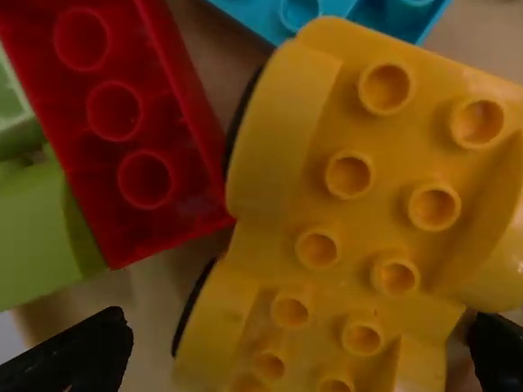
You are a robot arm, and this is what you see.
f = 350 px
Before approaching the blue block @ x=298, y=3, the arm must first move 0.0 inches left and 3.1 inches up.
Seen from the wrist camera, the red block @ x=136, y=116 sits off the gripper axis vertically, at 2.2 inches up.
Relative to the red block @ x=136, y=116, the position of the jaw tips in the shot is lower.
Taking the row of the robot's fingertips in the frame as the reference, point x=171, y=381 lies below it.
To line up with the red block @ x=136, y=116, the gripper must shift left.
